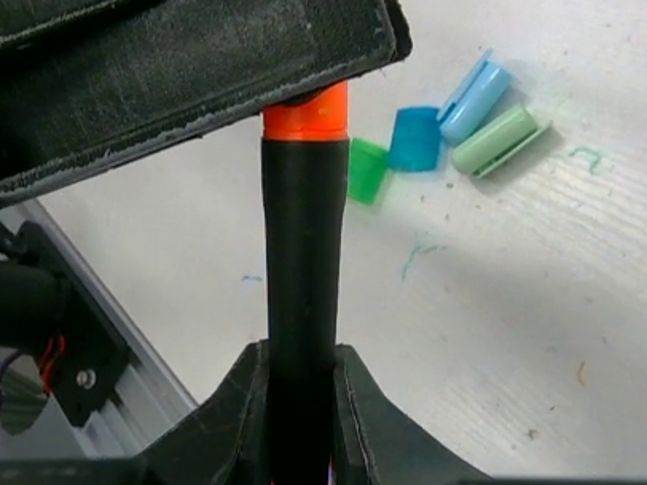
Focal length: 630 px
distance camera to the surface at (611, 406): 24.6 cm
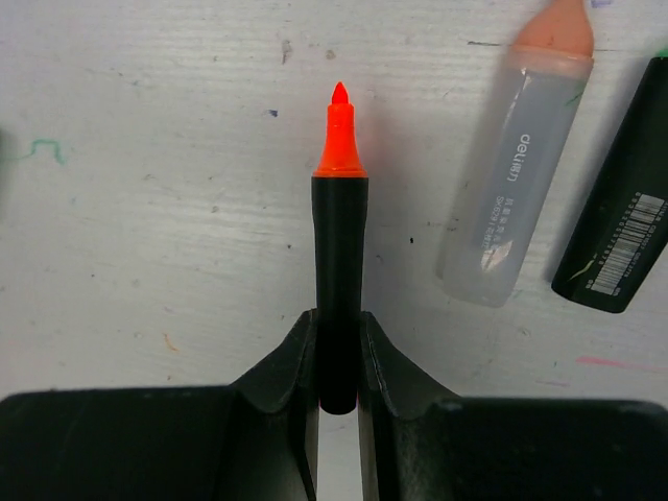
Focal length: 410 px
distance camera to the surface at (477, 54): 12.6 cm
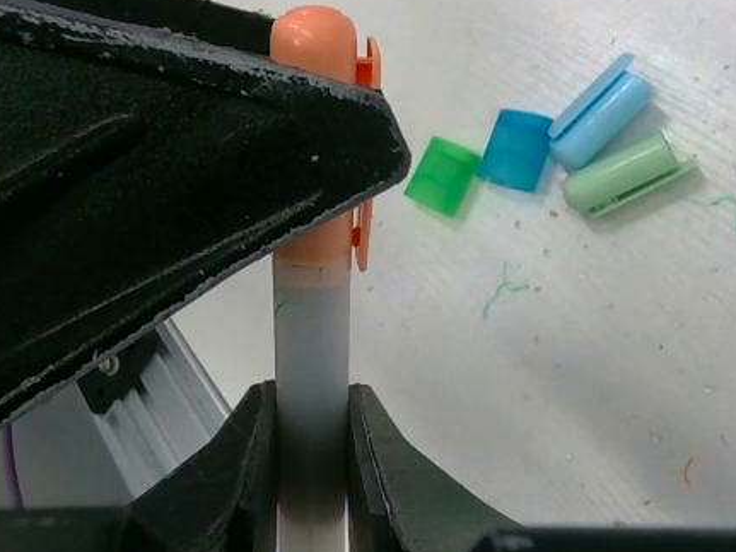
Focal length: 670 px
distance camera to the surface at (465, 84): 31.6 cm
